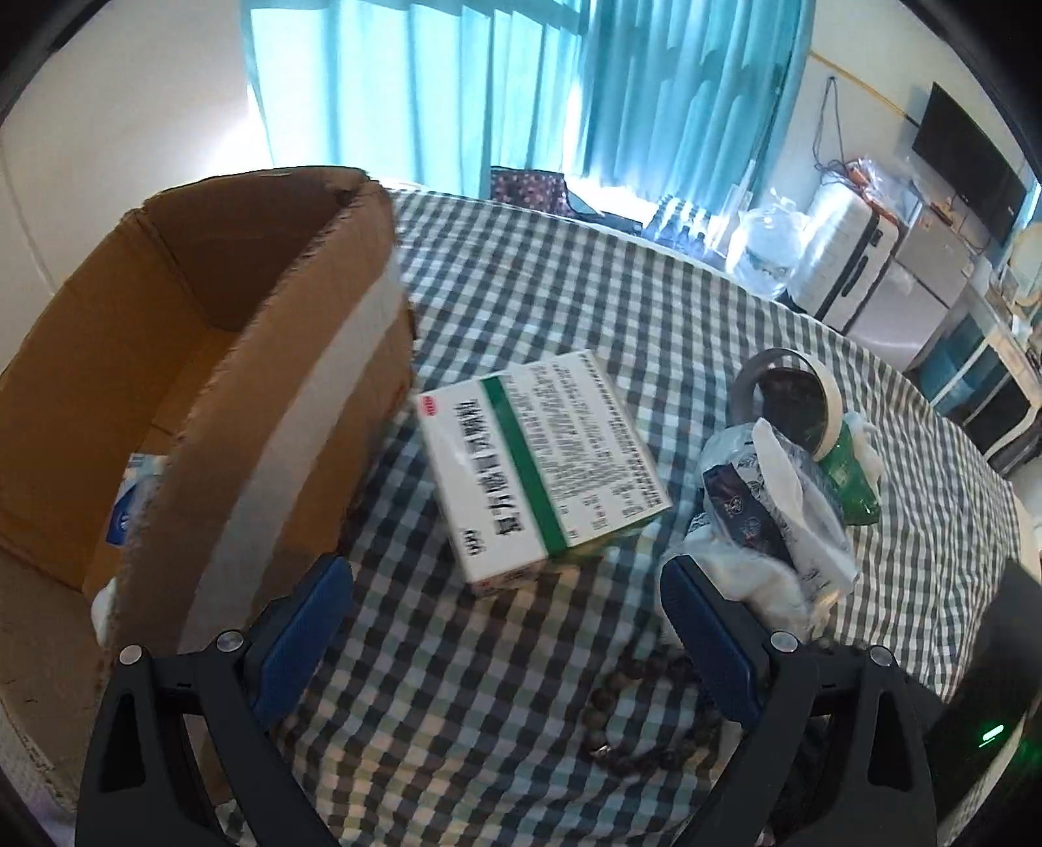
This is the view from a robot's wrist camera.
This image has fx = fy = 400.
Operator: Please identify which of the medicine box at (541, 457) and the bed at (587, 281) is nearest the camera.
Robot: The medicine box, it seems.
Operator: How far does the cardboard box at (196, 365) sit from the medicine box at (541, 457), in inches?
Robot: It comes to 11.6 inches.
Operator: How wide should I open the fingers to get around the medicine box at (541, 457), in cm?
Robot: That'd be about 7.5 centimeters.
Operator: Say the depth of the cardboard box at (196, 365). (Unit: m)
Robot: Approximately 0.251 meters.
